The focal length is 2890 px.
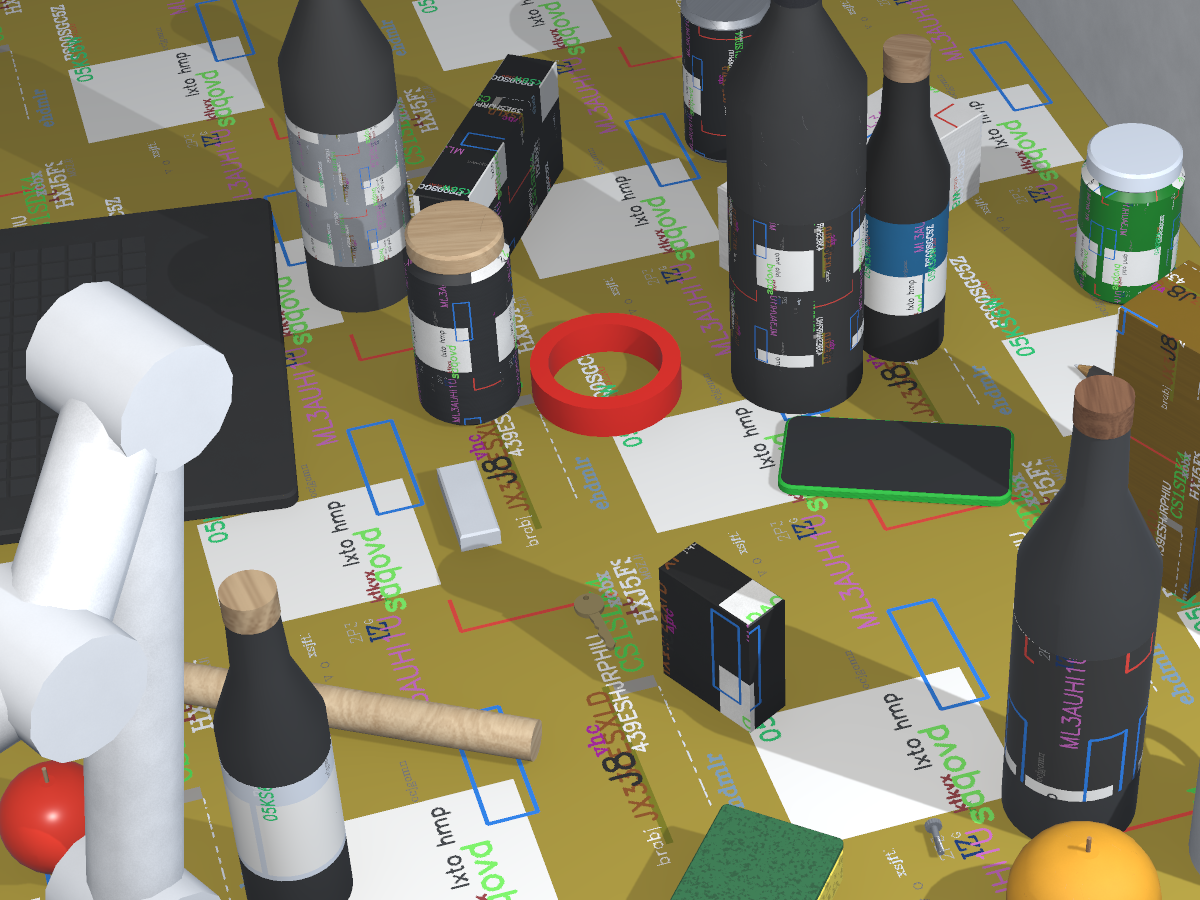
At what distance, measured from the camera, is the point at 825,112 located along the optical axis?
175.2cm

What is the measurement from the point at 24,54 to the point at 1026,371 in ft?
2.798

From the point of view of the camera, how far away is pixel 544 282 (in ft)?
6.638

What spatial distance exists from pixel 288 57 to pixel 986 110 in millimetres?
556

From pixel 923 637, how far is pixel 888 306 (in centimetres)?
26.6

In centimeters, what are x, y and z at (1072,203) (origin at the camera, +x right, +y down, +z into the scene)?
(33.7, -17.6, 206.3)

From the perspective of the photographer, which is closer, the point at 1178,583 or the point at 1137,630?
the point at 1137,630

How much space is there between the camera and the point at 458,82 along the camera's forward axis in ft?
7.266

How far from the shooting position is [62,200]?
212.3cm

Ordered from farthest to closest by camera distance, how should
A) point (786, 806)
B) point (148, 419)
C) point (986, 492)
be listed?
point (986, 492) → point (786, 806) → point (148, 419)

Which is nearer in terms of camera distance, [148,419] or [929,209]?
[148,419]

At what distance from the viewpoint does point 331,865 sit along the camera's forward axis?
1.581 m

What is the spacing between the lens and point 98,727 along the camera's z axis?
124.4cm

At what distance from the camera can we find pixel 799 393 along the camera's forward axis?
189.3 centimetres

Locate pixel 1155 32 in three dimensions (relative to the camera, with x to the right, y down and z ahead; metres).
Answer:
(0.445, -0.335, 2.321)

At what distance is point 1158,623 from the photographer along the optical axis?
1745mm

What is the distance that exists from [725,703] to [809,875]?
0.157m
